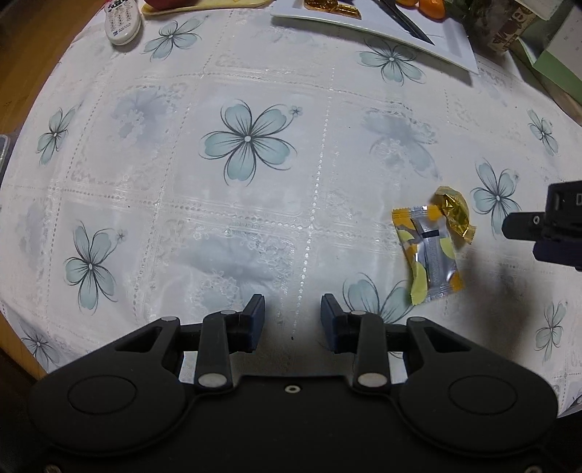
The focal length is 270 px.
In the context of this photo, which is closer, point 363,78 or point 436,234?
point 436,234

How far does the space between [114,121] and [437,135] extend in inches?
12.71

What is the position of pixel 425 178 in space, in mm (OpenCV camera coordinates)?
(116, -52, 216)

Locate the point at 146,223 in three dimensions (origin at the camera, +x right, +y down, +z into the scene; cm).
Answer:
(-12.1, -1.1, 20.0)

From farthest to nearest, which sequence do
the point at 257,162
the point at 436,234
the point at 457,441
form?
the point at 257,162, the point at 436,234, the point at 457,441

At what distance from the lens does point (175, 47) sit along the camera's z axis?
228mm

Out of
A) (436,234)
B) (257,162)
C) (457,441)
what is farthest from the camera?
(257,162)

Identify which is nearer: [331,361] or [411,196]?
[331,361]

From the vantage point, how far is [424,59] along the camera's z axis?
240mm

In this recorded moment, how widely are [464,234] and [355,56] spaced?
20.8 centimetres

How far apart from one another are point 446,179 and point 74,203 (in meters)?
0.357

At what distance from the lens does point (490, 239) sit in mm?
210

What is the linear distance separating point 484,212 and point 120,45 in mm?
466

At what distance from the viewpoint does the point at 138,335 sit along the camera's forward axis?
0.081 meters

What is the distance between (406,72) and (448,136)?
0.084 m

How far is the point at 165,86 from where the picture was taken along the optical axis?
0.220 metres

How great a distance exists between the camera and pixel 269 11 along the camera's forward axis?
0.777 feet

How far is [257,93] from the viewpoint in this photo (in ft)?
0.726

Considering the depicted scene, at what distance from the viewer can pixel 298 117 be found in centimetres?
21.9

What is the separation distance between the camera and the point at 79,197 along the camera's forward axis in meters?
0.200

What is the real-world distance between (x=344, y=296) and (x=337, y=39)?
0.265 metres

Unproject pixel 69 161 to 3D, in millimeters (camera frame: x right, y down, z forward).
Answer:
(-239, -81, 205)
